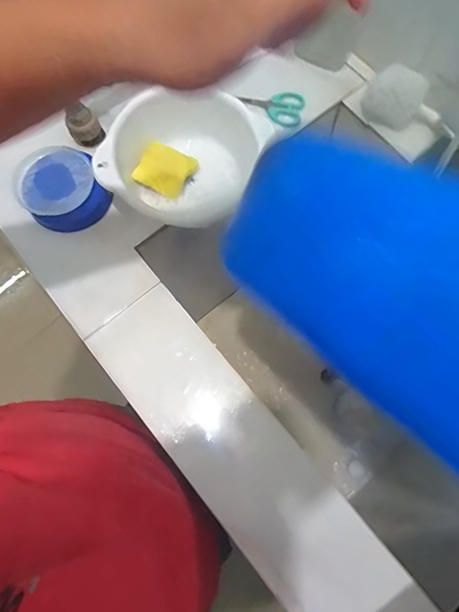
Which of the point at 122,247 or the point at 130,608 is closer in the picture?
the point at 130,608

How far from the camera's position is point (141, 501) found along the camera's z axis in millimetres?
332

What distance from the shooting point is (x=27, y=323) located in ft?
4.664

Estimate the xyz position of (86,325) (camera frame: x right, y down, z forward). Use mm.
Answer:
(-190, 26, 515)

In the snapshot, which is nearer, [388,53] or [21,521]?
[21,521]

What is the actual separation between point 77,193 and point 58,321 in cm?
98.5

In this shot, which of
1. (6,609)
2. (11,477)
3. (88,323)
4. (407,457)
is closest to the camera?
(6,609)

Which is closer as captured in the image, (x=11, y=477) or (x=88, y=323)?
(x=11, y=477)

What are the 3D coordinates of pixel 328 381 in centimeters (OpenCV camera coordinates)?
(22.2, 17.0, 87.3)

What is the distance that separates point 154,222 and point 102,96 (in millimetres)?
246

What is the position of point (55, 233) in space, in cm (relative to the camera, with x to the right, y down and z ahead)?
(-24.4, -10.2, 54.3)

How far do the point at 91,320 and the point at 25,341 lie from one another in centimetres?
105.2

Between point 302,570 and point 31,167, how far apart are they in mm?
640

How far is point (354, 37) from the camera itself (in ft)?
2.009

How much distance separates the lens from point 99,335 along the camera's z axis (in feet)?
1.689

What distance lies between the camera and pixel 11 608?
0.661ft

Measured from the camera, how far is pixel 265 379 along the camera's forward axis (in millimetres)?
909

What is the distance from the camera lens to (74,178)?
544 mm

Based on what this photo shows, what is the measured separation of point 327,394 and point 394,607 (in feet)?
1.546

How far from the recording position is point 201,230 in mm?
608

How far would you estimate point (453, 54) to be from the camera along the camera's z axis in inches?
22.63

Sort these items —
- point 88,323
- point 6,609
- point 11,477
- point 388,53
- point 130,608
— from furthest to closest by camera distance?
point 388,53
point 88,323
point 11,477
point 130,608
point 6,609

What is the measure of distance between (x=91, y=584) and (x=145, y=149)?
51.2 centimetres
